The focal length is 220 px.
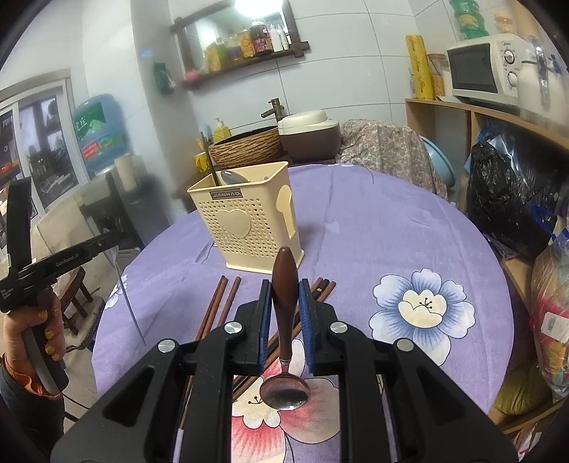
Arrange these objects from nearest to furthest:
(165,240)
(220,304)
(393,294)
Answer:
(393,294), (220,304), (165,240)

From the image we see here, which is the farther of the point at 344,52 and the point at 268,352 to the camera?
the point at 344,52

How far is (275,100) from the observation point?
1.012 m

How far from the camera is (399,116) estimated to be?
40.34 inches

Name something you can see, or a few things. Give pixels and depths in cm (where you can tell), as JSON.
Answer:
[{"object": "metal spoon", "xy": [285, 390]}, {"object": "cream perforated utensil holder", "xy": [245, 221], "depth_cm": 28.7}]

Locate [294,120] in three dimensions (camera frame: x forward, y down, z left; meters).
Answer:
(0.719, -0.393, -0.037)

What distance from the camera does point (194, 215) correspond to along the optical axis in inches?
23.82

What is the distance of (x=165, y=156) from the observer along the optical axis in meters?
0.948

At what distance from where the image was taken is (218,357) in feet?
0.203

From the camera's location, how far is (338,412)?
0.485ft

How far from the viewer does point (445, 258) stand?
0.261 metres

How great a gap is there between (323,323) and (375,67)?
1.334 m

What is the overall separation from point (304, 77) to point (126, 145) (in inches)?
40.99

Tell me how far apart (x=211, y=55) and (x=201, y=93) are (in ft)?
0.888

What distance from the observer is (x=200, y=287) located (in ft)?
1.128

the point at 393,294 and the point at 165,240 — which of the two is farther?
the point at 165,240

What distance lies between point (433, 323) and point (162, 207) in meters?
1.286

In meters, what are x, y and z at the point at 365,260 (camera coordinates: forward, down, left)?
(0.310, 0.046, -0.122)
